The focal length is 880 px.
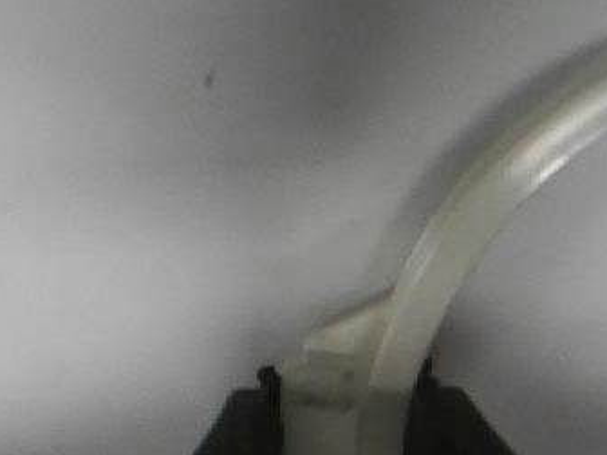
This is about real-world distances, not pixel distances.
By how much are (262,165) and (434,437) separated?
0.05 meters

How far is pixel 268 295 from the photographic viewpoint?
12.9 cm

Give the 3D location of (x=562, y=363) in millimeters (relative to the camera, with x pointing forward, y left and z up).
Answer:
(135, -40, -21)

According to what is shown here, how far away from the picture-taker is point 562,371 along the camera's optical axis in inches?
5.31

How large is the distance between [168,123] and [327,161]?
0.02 metres

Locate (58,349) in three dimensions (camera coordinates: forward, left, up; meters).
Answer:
(0.128, 0.035, -0.017)

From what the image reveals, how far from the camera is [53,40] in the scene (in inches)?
4.82

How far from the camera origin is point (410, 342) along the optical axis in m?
0.12

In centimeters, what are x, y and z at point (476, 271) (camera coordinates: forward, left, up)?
(13.1, -2.6, -0.7)

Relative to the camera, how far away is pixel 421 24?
0.415 feet

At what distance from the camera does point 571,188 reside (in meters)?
0.13

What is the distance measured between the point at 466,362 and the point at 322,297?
0.080 feet

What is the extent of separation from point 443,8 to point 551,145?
26 millimetres

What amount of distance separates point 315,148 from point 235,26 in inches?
0.80

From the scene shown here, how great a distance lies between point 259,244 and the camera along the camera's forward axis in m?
0.13

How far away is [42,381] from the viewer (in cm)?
12.8

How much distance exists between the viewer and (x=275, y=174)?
0.13 m

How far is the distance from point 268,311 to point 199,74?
0.04 m
